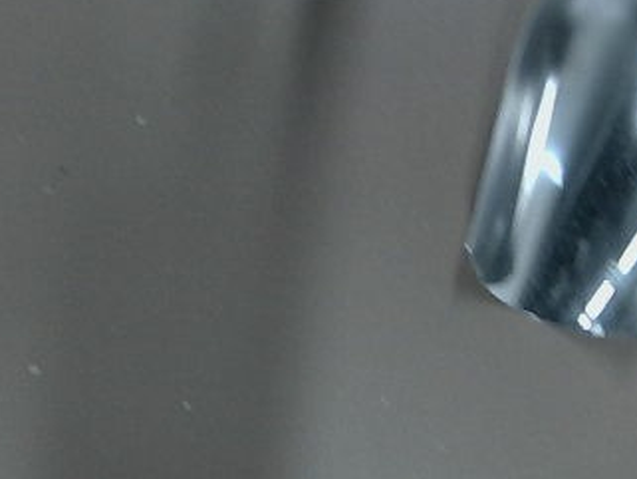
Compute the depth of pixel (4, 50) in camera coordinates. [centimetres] 33.2 cm
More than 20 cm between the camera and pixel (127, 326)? Yes
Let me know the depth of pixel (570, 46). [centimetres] 29.3 cm
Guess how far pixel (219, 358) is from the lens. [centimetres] 33.5 cm
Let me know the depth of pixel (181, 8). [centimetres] 32.9 cm
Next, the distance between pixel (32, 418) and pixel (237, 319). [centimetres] 8.1 cm
